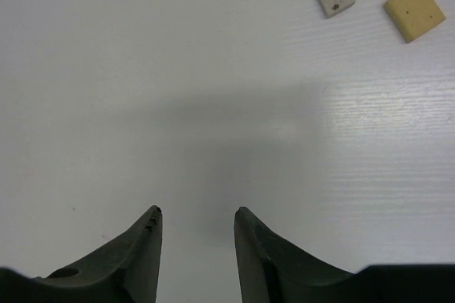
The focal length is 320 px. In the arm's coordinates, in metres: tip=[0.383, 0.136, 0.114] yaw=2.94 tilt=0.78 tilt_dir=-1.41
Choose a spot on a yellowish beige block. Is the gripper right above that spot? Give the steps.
Yellowish beige block: pixel (412, 9)
Going straight down, the gripper lands at: (248, 174)
Gap right in the image: about 0.111 m
Gap up in the image: about 0.116 m
Image right, in the arm's axes = (cos(yaw), sin(yaw)) = (cos(2.94), sin(2.94)) = (-0.980, 0.200)
Image up, in the arm's axes = (-sin(yaw), cos(yaw)) = (-0.200, -0.980)
Move = gap right * image right + gap up * image up = 0.111 * (-0.980, 0.200) + 0.116 * (-0.200, -0.980) = (-0.132, -0.091) m
New position = tip + move = (0.383, 0.136) + (-0.132, -0.091) = (0.251, 0.045) m
Length of the move = sqrt((-0.132)^2 + (-0.091)^2) = 0.160 m
Lined up (within 0.02 m)? 0.160 >= 0.02, so no
